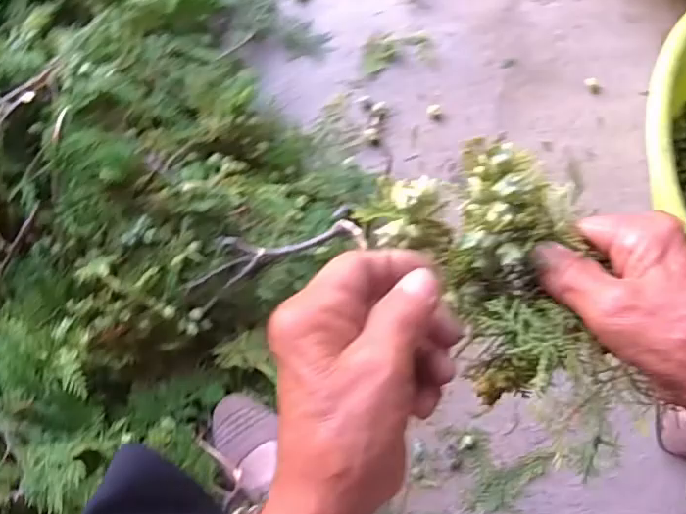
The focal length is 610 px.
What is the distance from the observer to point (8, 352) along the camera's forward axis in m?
0.573

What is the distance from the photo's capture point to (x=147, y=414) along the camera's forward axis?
65.8cm

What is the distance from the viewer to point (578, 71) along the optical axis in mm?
741

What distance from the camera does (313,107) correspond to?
2.506 ft

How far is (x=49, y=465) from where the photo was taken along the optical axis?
0.542 m

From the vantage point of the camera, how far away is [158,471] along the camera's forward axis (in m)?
0.426

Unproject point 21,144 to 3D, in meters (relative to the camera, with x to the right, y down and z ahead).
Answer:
(-0.400, -0.121, 0.658)

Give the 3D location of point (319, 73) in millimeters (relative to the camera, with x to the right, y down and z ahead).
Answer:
(-33, -240, 768)

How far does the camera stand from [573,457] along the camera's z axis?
670 millimetres

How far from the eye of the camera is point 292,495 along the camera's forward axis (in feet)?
0.751

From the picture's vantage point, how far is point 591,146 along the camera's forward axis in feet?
2.392

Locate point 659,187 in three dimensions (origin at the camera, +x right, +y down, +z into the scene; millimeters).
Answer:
(314, -62, 540)

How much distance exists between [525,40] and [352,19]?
240 millimetres

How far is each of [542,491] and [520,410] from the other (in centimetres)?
11.5

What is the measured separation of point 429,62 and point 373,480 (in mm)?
639
